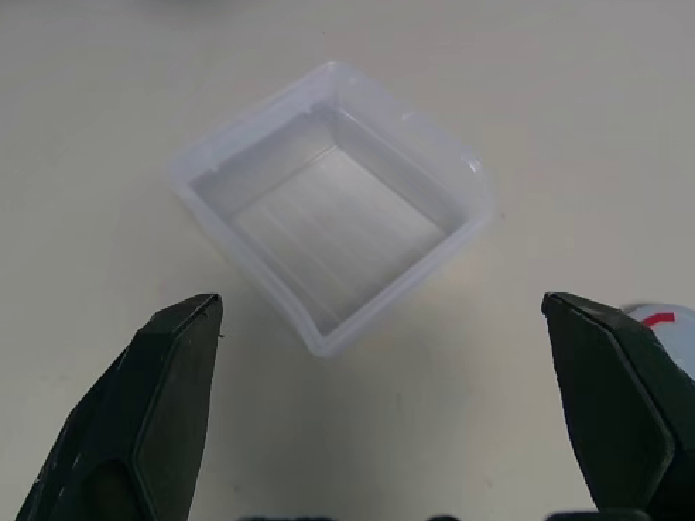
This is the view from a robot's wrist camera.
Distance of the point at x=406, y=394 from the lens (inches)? The depth is 7.6 in.
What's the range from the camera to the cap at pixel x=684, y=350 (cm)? Looks like 19.8 cm.
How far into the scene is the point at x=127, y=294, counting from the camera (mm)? The point at x=127, y=294 sits about 222 mm away.
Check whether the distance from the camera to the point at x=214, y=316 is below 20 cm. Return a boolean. true
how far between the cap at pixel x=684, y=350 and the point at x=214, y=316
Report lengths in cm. approx 17.1 cm
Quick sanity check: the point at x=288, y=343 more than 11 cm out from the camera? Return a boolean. true
